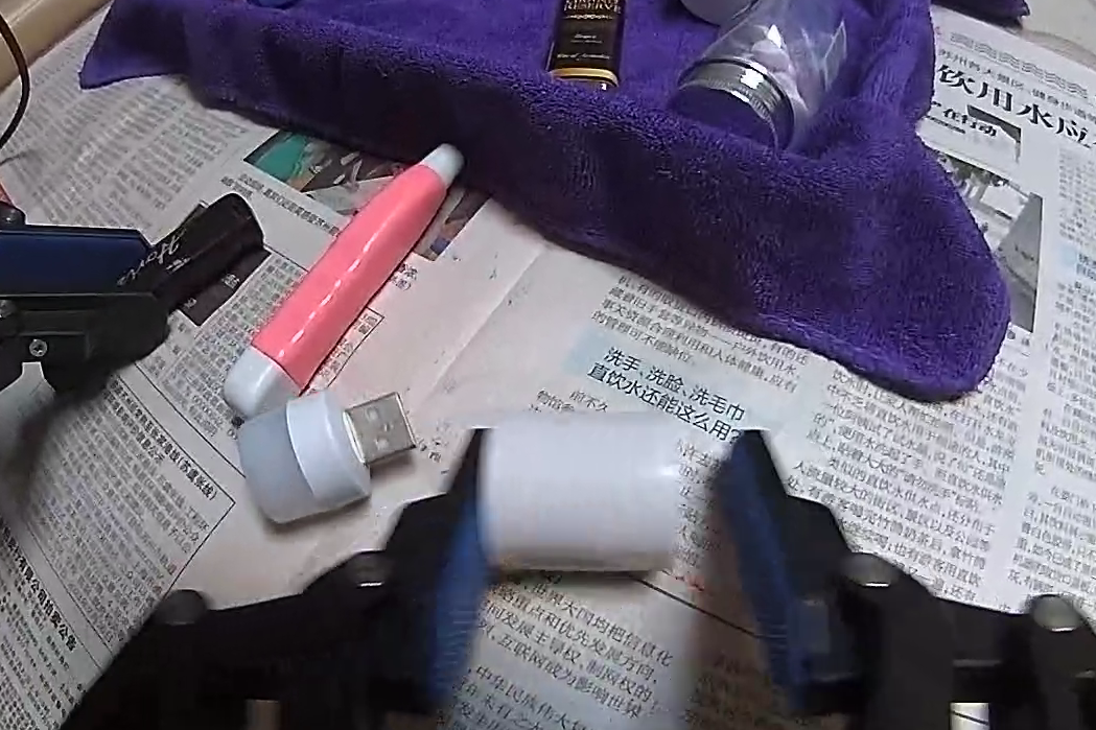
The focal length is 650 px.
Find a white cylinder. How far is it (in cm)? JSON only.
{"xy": [578, 489], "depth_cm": 9.9}
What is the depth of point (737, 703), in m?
0.098
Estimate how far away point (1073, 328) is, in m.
0.144
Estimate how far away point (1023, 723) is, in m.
0.051
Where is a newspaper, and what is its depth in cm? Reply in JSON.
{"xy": [595, 725], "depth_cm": 9.6}
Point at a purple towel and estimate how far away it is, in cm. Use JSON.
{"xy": [844, 244], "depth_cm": 13.0}
